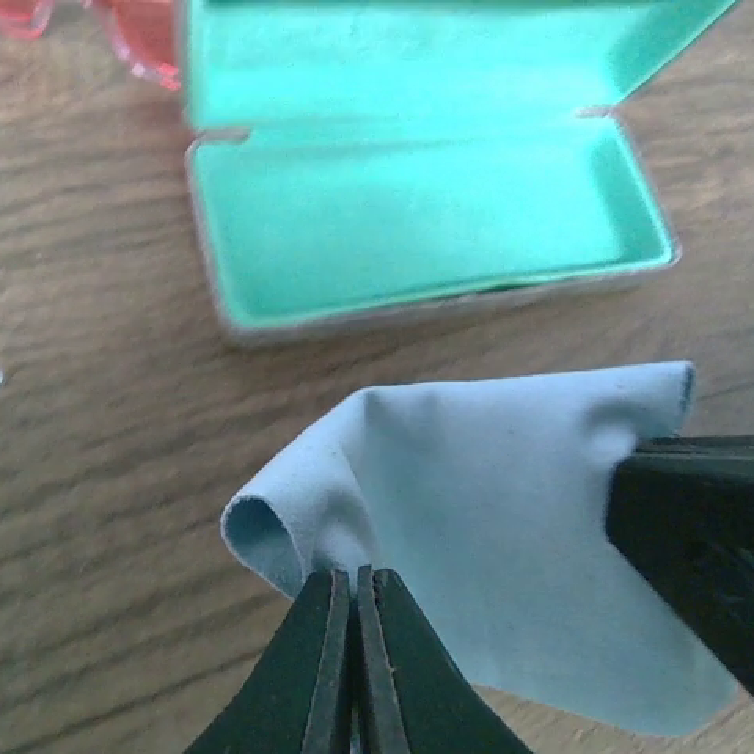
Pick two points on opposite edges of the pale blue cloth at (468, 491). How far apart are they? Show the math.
True size ~ 6.2 cm
Edge pixels: (459, 384), (485, 684)
Apparent size = sqrt((485 - 459)**2 + (684 - 384)**2) = 301 px
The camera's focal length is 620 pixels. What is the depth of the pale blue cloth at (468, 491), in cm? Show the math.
Depth = focal length * true size / apparent size = 620 * 6.2 / 301 = 12.8 cm
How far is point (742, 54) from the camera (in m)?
0.286
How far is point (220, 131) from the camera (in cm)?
18.7
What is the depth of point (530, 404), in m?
0.108
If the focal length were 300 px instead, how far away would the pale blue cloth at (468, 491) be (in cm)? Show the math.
Depth = focal length * true size / apparent size = 300 * 6.2 / 301 = 6.2 cm
